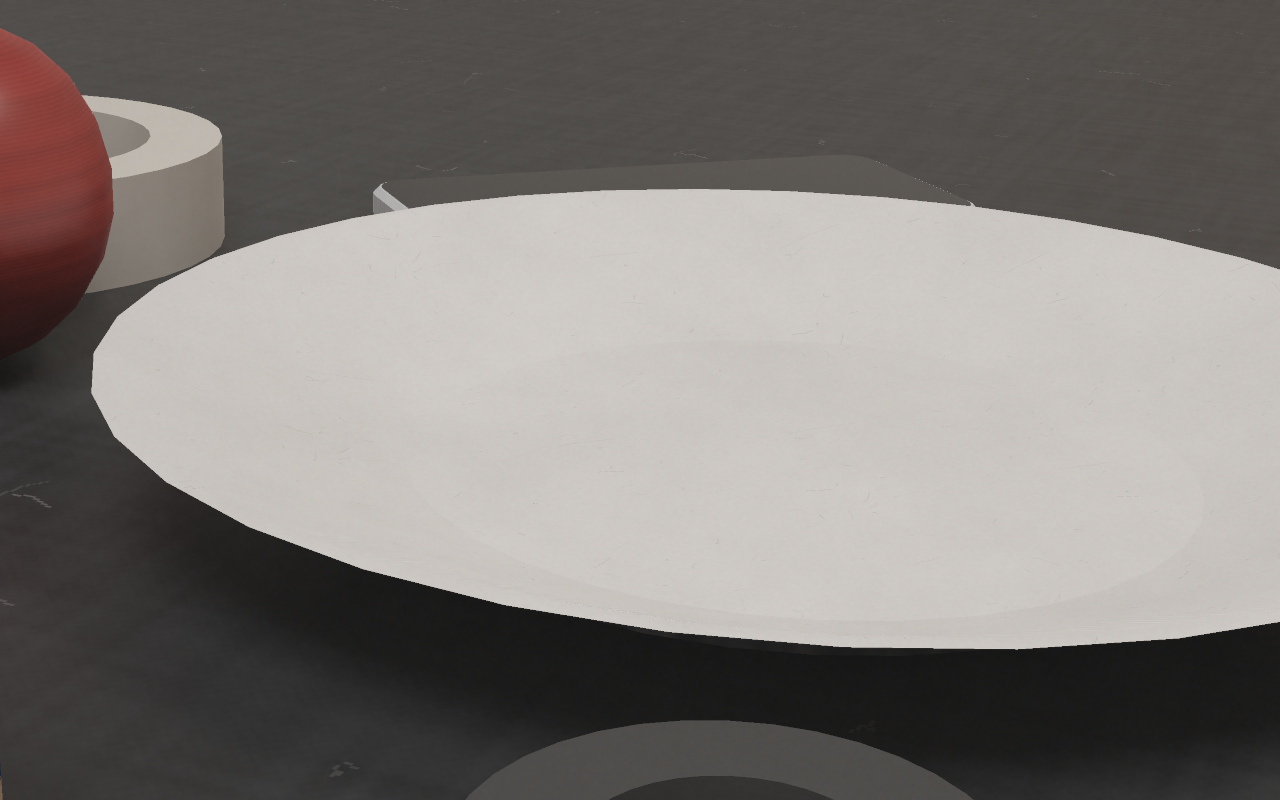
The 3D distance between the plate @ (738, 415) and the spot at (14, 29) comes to 19.0 in.
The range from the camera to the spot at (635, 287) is 17.1 in.
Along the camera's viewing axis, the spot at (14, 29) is 30.4 in out.
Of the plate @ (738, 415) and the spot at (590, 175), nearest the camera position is the plate @ (738, 415).
